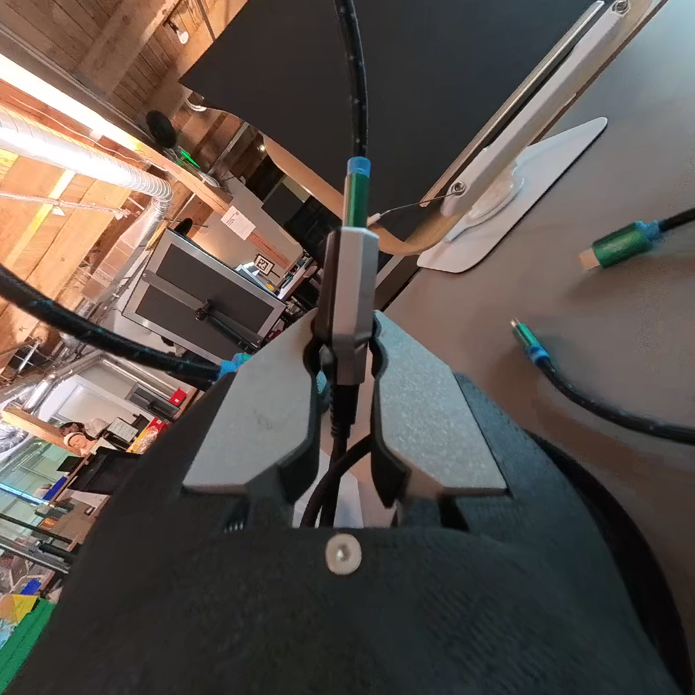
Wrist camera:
Is the green HDMI plug seen at (355,197) nearer to the point the photo was taken from than the dark panel seen at (455,55)? (yes/no)
Yes
What distance separates the dark panel seen at (455,55) from the green HDMI plug seen at (355,197)?
10.9 inches
Next, the distance between the brown table seen at (613,371) and the silver HDMI switch seen at (351,288).
6.5 inches
What is the distance between the camera and the brown table seen at (613,371)?
6.6 inches
does the silver HDMI switch seen at (351,288) sit further than 9 inches away from the lens
(yes/no)
No
Is the spot at (70,476) at less than 80 inches from the camera? (yes/no)
No
